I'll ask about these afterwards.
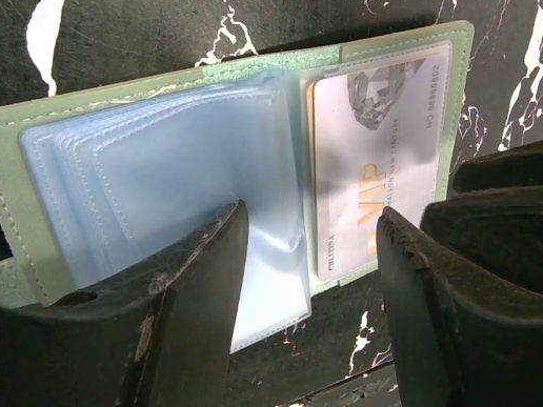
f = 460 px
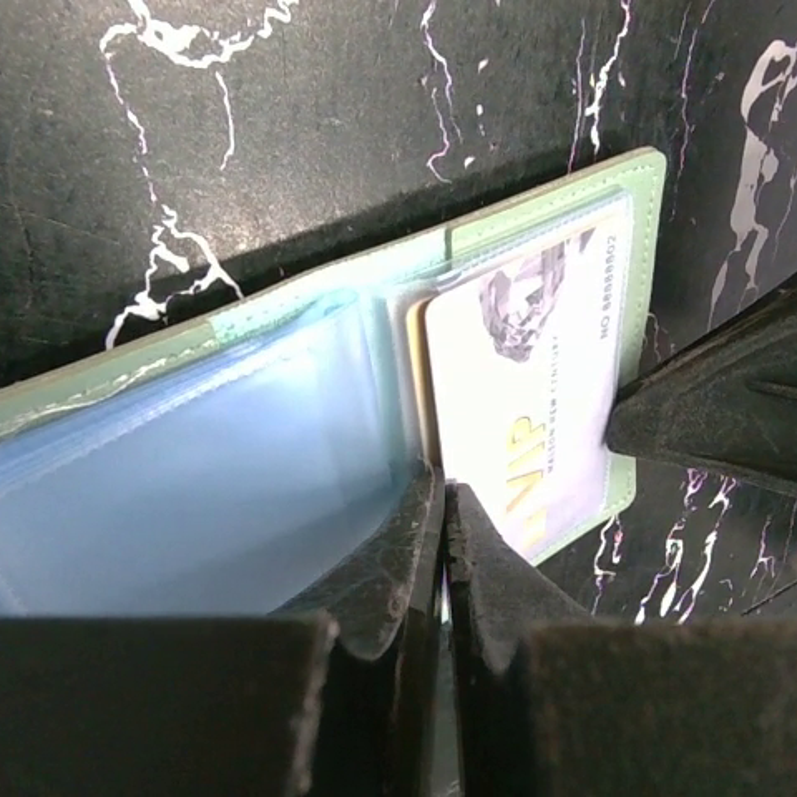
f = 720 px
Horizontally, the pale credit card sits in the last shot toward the right.
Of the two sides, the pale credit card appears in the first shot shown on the right.
